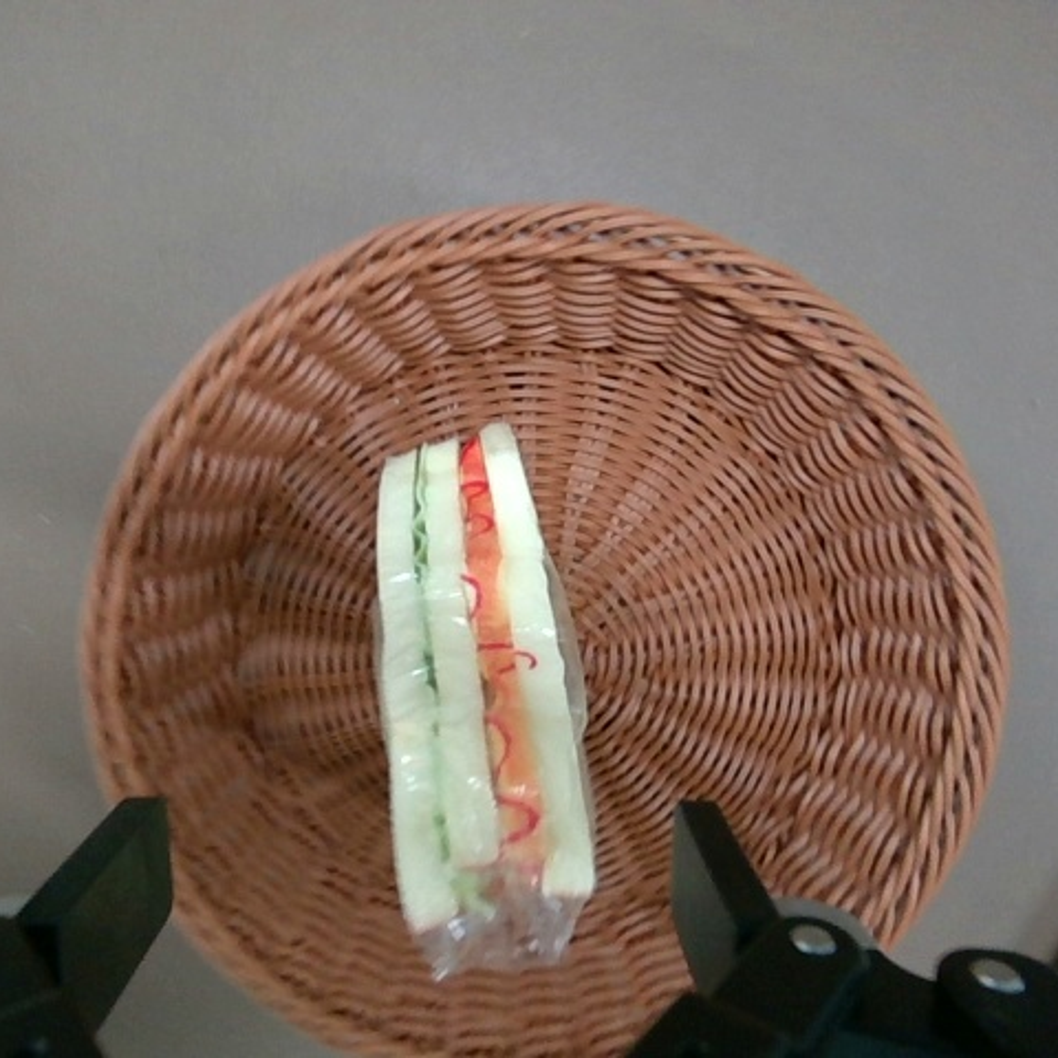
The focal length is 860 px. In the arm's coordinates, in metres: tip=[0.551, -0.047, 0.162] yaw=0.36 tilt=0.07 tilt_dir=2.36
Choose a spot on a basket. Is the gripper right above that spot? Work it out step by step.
Basket: at (818, 574)
Going straight down, the gripper lands at: (448, 725)
Error right in the image ≈ 0.127 m
Error up in the image ≈ 0.024 m
Image right, in the arm's axes = (cos(yaw), sin(yaw)) = (cos(0.36), sin(0.36)) = (0.936, 0.352)
Image up, in the arm's axes = (-sin(yaw), cos(yaw)) = (-0.352, 0.936)
Move = error right × image right + error up × image up = 0.127 × (0.936, 0.352) + 0.024 × (-0.352, 0.936) = (0.110, 0.067) m
New position = tip + move = (0.551, -0.047) + (0.110, 0.067) = (0.661, 0.020) m
Distance to move = √(0.110² + 0.067²) = 0.129 m
Lined up (within 0.02 m)? 0.129 ≥ 0.02, so no
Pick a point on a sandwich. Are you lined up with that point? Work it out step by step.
Sandwich: at (474, 704)
Going straight down, the gripper lands at: (448, 725)
Error right in the image ≈ 0.007 m
Error up in the image ≈ 0.004 m
Image right, in the arm's axes = (cos(yaw), sin(yaw)) = (cos(0.36), sin(0.36)) = (0.936, 0.352)
Image up, in the arm's axes = (-sin(yaw), cos(yaw)) = (-0.352, 0.936)
Move = error right × image right + error up × image up = 0.007 × (0.936, 0.352) + 0.004 × (-0.352, 0.936) = (0.005, 0.006) m
New position = tip + move = (0.551, -0.047) + (0.005, 0.006) = (0.556, -0.041) m
Distance to move = √(0.005² + 0.006²) = 0.008 m
Lined up (within 0.02 m)? 0.008 < 0.02, so yes
